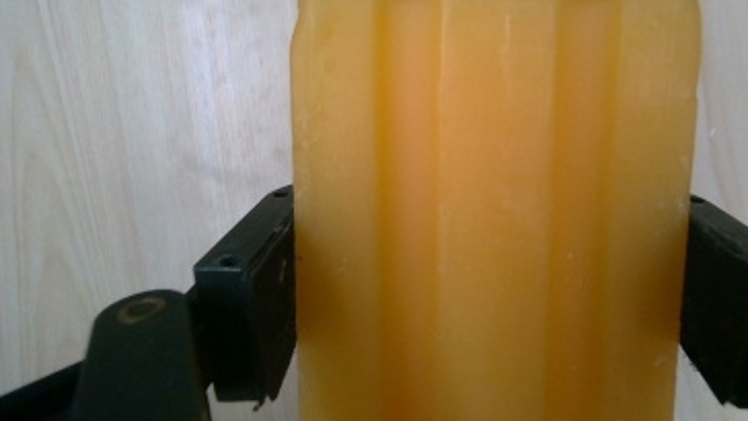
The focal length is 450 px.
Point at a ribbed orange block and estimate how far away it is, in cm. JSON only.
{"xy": [494, 198], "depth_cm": 7.1}
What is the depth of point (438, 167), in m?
0.07
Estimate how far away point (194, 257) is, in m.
0.20
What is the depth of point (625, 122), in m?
0.07
